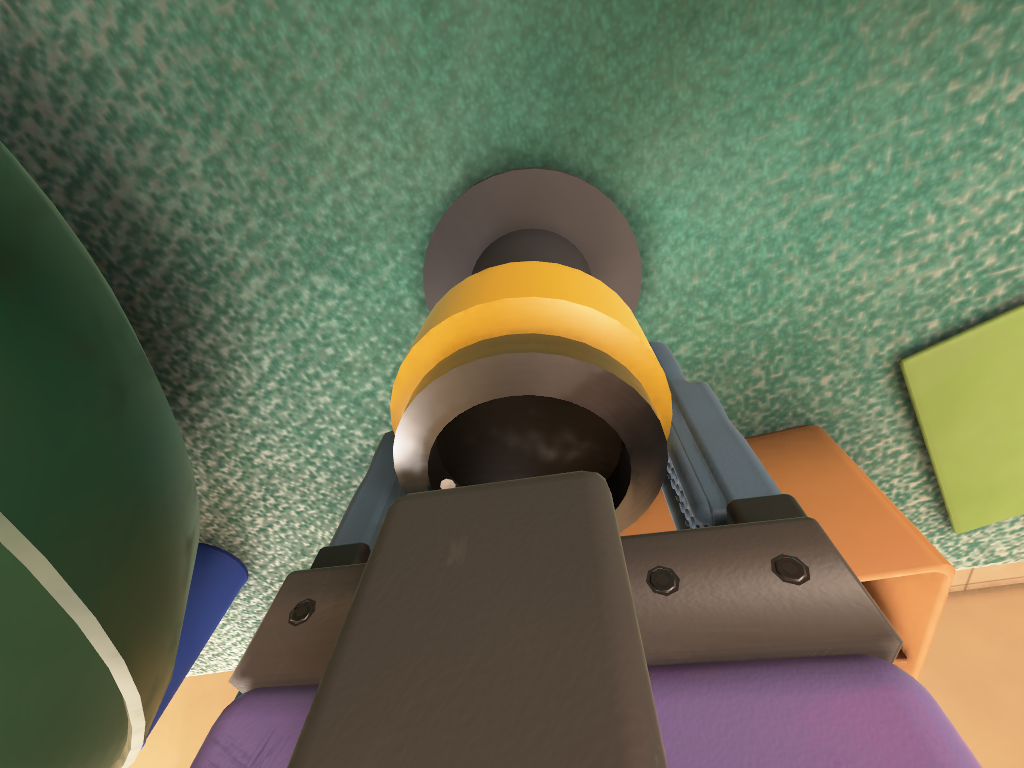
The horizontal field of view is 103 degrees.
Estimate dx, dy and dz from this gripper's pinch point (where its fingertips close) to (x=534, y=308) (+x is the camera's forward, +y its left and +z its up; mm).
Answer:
(-73, 7, 19)

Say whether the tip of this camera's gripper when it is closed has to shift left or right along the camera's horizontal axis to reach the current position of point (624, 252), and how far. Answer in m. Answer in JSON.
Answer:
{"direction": "right", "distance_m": 0.037}

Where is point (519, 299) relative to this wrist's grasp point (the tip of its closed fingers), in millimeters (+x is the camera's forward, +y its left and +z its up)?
(-73, 10, 21)

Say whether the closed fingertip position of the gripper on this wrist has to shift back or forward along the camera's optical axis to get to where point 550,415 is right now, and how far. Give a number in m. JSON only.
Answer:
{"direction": "back", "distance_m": 0.065}

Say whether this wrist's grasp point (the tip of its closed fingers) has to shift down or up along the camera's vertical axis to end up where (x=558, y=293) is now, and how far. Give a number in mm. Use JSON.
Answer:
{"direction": "up", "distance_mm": 23}

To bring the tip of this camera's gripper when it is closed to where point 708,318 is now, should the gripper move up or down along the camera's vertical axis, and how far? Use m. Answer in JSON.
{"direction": "up", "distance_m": 0.036}

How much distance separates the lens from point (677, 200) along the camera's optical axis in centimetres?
17.4

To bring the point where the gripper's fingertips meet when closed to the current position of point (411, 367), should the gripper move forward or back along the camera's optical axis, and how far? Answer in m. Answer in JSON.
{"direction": "back", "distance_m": 0.064}

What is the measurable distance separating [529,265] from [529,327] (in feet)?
0.085

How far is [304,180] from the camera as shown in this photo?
0.578ft

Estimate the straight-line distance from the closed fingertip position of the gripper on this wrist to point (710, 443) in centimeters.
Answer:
7.2

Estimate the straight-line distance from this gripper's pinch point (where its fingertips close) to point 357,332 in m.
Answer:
0.112

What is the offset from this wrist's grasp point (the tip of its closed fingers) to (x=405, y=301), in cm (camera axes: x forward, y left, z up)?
(4.6, 6.5, 4.5)

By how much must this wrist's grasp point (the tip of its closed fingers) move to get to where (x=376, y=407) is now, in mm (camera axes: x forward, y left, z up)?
(82, 91, -10)

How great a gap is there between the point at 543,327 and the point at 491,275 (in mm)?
25

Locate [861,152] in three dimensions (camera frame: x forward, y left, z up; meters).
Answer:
(0.162, -0.138, 0.091)

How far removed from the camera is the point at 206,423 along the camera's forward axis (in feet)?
0.827

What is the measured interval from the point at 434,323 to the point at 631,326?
4.4cm

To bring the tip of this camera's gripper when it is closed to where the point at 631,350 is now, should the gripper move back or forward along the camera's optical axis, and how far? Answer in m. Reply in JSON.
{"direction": "back", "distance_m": 0.069}

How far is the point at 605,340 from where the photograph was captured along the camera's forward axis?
0.285 ft
